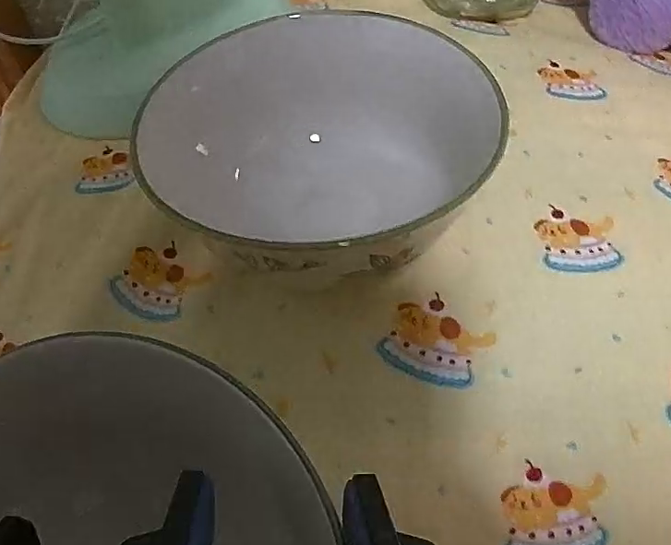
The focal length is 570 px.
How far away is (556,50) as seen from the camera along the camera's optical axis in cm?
31.3

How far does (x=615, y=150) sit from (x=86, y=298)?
263mm

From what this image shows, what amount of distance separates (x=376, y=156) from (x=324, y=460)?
0.397 ft

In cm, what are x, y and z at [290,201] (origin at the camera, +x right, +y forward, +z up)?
(-1.7, 22.2, 2.8)

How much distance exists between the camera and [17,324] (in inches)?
8.83

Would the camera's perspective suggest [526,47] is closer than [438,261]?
No

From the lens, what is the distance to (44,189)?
273mm

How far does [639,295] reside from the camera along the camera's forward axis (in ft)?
0.699

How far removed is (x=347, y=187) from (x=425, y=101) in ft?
0.152

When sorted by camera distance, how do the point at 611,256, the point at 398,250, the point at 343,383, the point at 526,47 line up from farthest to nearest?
the point at 526,47, the point at 611,256, the point at 343,383, the point at 398,250

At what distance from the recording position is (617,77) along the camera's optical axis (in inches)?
11.71

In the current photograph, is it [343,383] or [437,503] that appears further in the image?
[343,383]

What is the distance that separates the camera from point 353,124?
22.9cm

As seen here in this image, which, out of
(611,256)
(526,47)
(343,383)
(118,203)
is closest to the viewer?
(343,383)

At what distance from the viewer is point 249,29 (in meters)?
0.217

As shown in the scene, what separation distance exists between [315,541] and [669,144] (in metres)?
0.275

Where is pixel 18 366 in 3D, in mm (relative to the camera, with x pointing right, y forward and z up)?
(-83, 132, -23)

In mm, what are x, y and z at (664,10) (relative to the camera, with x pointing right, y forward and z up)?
(202, 279, 165)

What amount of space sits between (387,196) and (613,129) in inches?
5.69

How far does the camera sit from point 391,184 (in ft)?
0.733

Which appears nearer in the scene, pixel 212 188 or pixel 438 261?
pixel 212 188

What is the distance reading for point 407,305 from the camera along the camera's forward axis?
217 millimetres

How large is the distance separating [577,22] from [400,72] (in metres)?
0.206
